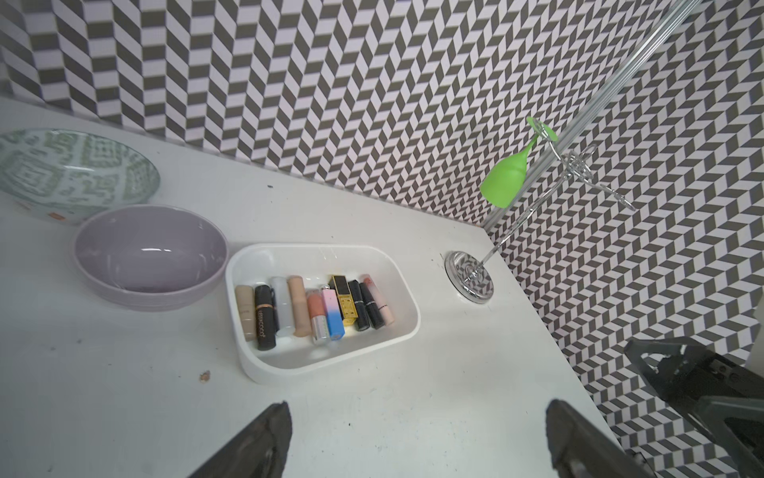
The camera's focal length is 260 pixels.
The sideways correction needed to align the end effector with the lilac bowl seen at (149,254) is 309 mm left.
In the gripper's forward direction, the gap from the tips to the lilac bowl measures 226 mm.
